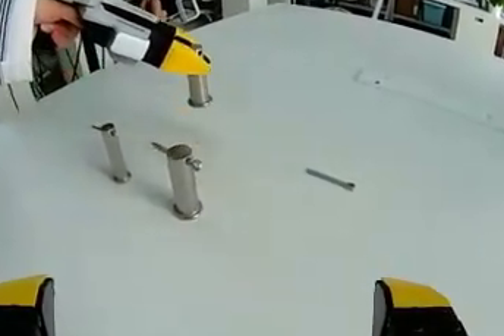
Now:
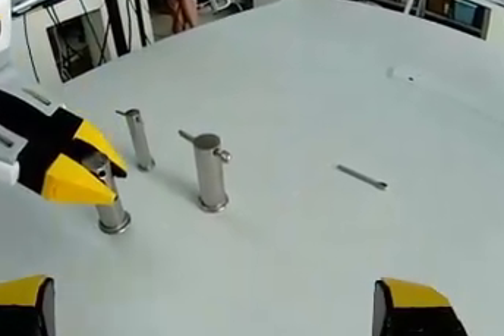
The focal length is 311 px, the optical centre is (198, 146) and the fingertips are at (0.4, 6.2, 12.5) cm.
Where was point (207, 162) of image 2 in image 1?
[180, 171]
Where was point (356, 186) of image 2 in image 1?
[326, 188]
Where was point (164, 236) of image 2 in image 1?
[144, 244]
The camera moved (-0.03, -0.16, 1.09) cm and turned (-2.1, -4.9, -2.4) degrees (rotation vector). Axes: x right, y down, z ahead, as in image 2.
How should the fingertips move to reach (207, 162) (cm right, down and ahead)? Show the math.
Match in image 1: (180, 171)
Lens distortion: small
Corrected for the turn = (180, 171) rotated by (2.1, 4.9, 2.4) degrees = (206, 159)
Parallax in y = 159 - 162 = -3 px, too small to triangulate
Depth by eye ≈ 22.3 cm
Right of the camera = (x - centre x) × depth / focal length = (207 - 198) × 22.3 / 311 = 0.6 cm
Down from the camera = (y - centre y) × depth / focal length = (162 - 146) × 22.3 / 311 = 1.1 cm
Offset = (right, down, depth) - fingertips = (0.6, 1.1, 22.3) - (0.4, 6.2, 12.5) = (0.2, -5.1, 9.8) cm
Would the fingertips close on that exact spot? no
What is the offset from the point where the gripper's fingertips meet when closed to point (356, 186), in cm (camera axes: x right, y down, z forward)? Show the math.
Match in image 1: (326, 188)
Lens distortion: too large to triangulate
Depth by eye ≈ 25.3 cm
Right of the camera ≈ 14.2 cm
Down from the camera ≈ 3.6 cm
Offset = (right, down, depth) - fingertips = (14.2, 3.6, 25.3) - (0.4, 6.2, 12.5) = (13.8, -2.6, 12.8) cm
Would the fingertips close on that exact spot? no
